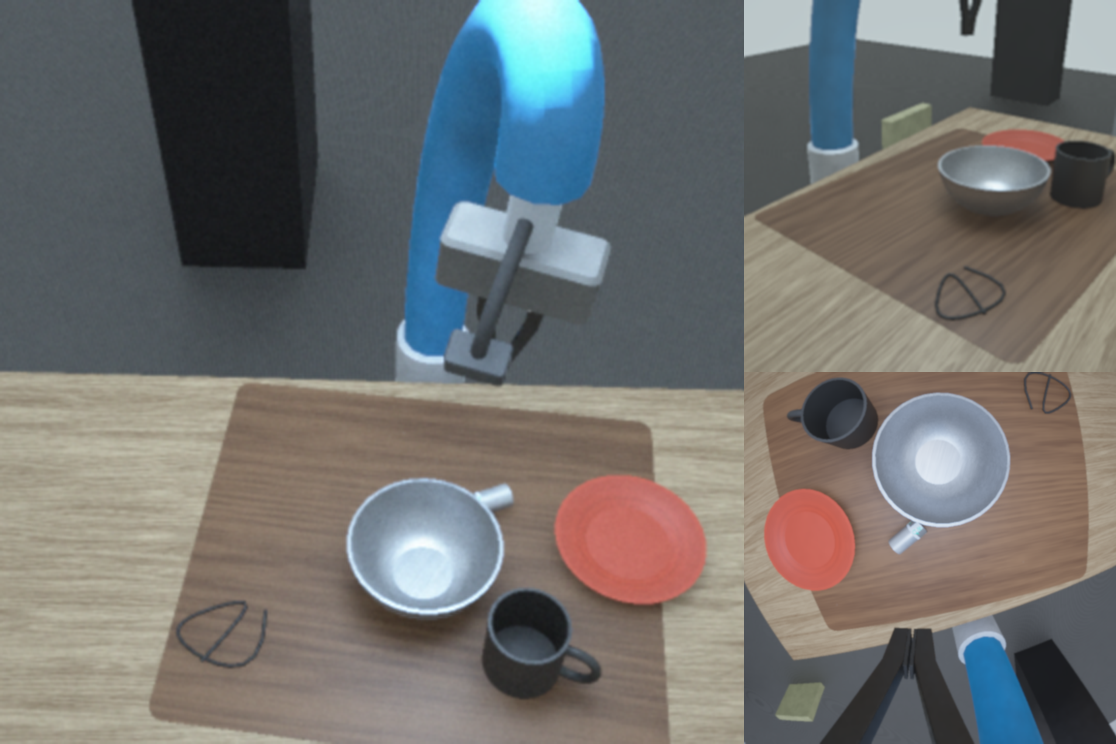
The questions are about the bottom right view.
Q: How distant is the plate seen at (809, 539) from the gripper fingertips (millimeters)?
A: 275 millimeters
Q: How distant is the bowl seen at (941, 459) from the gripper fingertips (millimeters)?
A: 246 millimeters
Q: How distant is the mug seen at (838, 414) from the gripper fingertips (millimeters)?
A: 303 millimeters
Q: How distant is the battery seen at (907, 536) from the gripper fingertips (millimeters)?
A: 200 millimeters
